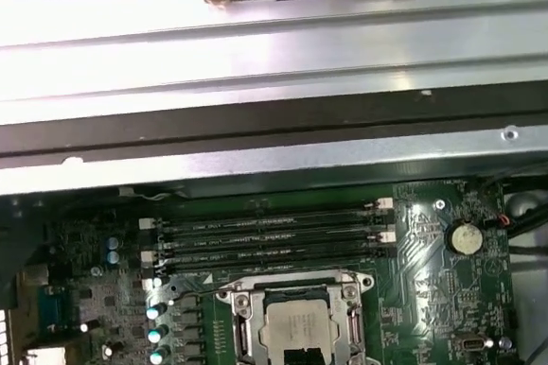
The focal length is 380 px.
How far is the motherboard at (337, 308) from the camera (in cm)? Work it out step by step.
True size ≈ 30.6 cm
Edge pixels: (38, 313), (513, 306)
Size in the image = sqrt((513 - 38)^2 + (313 - 306)^2) = 475 px
Distance from the camera = focal length * true size / size in the image = 380 * 30.6 / 475 = 24.5 cm
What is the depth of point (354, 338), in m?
0.238
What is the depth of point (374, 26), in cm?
27.3
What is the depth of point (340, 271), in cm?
24.3
